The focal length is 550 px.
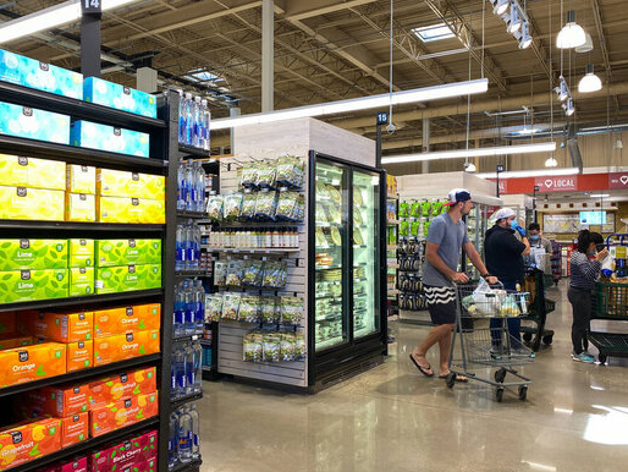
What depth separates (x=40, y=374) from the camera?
2.61m

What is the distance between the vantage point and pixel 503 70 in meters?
15.3

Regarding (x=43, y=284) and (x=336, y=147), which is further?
(x=336, y=147)

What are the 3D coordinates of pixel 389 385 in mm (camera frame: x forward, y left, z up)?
(5639, -763, -1525)

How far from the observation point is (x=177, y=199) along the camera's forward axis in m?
3.33

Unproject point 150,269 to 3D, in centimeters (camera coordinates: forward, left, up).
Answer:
(316, 94, -19)

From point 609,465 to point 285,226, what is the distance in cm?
321

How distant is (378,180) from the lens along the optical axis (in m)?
6.71

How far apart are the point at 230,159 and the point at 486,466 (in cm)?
375

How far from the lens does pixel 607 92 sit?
15111 mm

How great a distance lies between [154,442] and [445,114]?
53.6ft

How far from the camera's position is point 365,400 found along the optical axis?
5.14m

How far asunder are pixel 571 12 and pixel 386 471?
17.4ft

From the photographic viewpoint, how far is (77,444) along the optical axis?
275 centimetres

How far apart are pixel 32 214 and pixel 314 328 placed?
3178 mm

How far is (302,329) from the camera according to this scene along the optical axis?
5255 millimetres

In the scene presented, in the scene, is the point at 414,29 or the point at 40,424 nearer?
the point at 40,424

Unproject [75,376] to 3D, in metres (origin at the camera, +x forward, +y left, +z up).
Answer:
(2.76, 1.21, -0.71)

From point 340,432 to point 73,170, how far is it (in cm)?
278

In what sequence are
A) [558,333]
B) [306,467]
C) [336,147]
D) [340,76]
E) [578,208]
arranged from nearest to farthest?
[306,467], [336,147], [558,333], [340,76], [578,208]

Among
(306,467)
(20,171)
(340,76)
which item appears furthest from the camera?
(340,76)

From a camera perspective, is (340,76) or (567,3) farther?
(340,76)

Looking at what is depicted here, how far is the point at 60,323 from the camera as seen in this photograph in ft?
9.07
